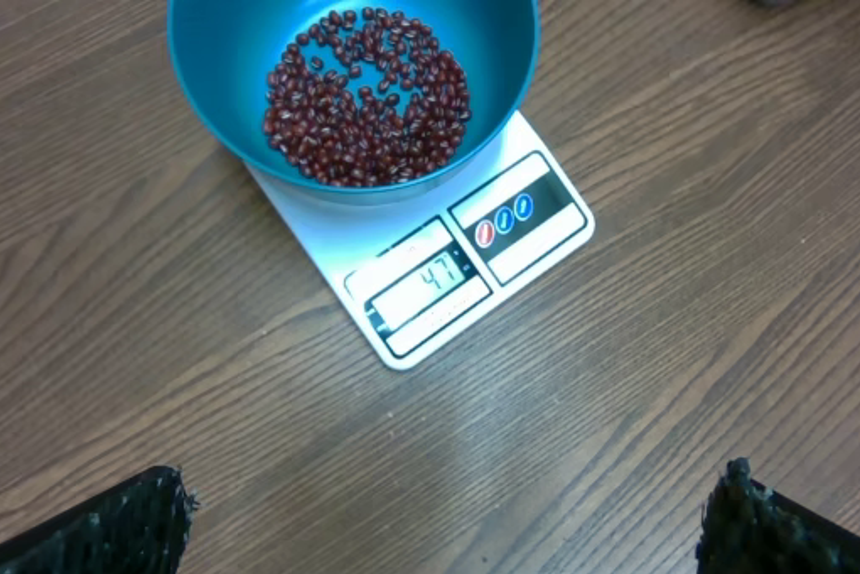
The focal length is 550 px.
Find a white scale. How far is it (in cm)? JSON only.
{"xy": [425, 259], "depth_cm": 31.4}
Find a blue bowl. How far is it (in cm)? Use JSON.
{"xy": [230, 34], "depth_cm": 27.6}
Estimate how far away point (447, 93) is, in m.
0.308
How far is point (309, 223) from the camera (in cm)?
30.9
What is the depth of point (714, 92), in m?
0.368
